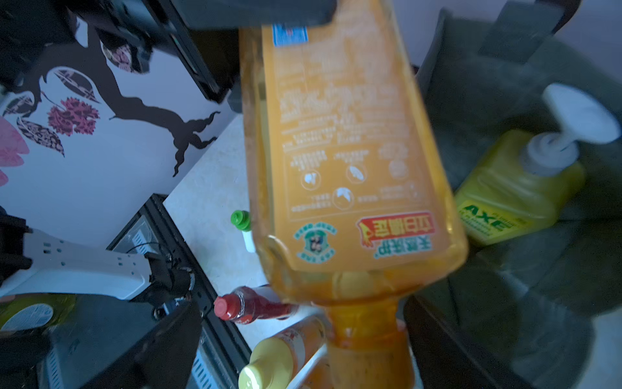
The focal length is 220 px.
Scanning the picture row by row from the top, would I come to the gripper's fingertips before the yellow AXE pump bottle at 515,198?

No.

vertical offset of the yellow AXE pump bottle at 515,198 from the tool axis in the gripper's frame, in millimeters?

Move the gripper 24 millimeters down.

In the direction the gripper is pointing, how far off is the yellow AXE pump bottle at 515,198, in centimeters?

About 13.7 centimeters.

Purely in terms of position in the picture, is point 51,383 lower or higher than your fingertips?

In the picture, point 51,383 appears lower than the fingertips.

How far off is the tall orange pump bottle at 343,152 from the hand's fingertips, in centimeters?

Something like 6.6 centimeters.

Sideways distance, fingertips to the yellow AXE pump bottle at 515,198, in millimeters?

Roughly 220 millimeters to the right.

